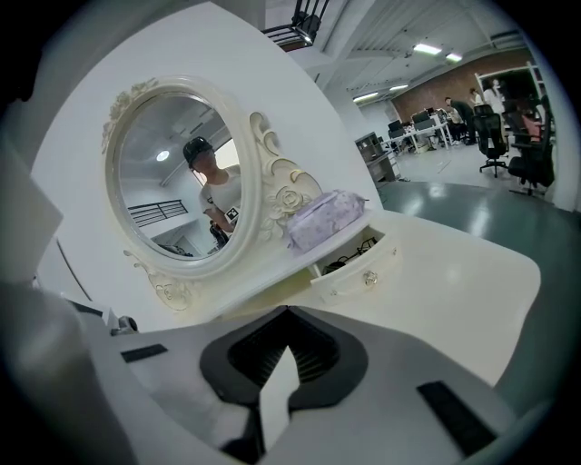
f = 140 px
Operator: How far does point (x=357, y=275) lie from the point of view of this shot?
Robot: 200 millimetres
Operator: How far is point (x=413, y=260) located from point (x=280, y=312)?
Robot: 255 millimetres
Operator: Find the distance between point (x=253, y=220) and the camera.
Robot: 327 millimetres
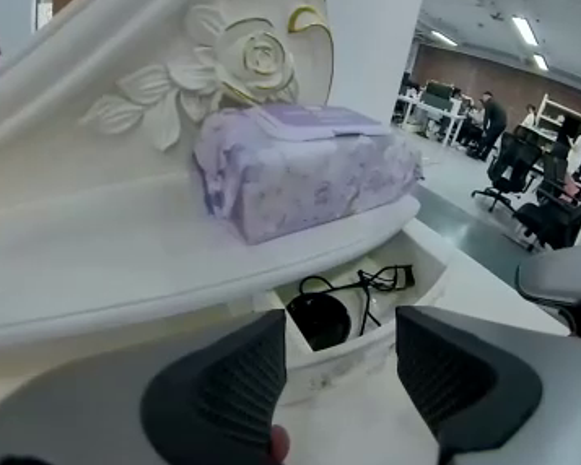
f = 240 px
Operator: How far does the open drawer located at (x=332, y=363) lie from the point of view of this shot?
Robot: 123 millimetres
Operator: How far is the open drawer located at (x=332, y=363) located from point (x=453, y=90)?
Robot: 5080 millimetres
Operator: Find the distance between point (x=334, y=173) and the camera.
Robot: 145 millimetres
